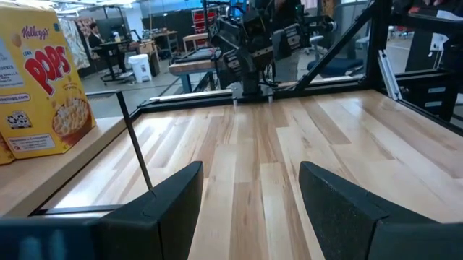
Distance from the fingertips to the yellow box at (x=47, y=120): 191 mm.
